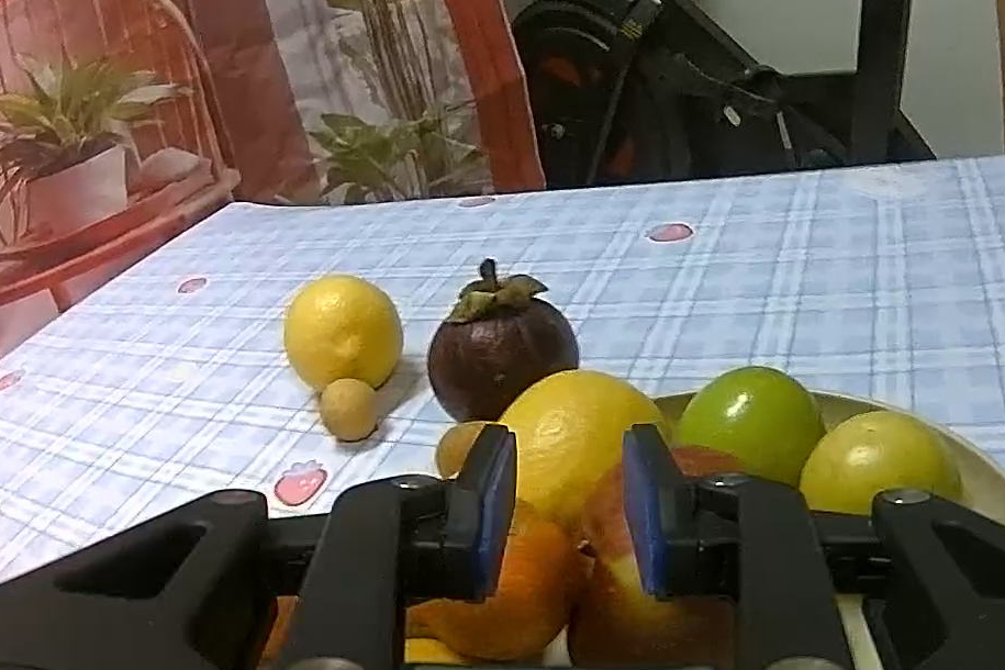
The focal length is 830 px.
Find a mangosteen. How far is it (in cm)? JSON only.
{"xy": [504, 337], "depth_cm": 28.5}
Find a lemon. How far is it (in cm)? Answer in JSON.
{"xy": [339, 327], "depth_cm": 32.9}
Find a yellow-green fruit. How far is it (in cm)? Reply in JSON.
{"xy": [877, 450], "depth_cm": 18.2}
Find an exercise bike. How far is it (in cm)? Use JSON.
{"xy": [638, 89], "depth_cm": 119.8}
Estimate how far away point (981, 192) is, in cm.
39.4
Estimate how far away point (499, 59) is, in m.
1.22
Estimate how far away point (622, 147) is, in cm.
127.9
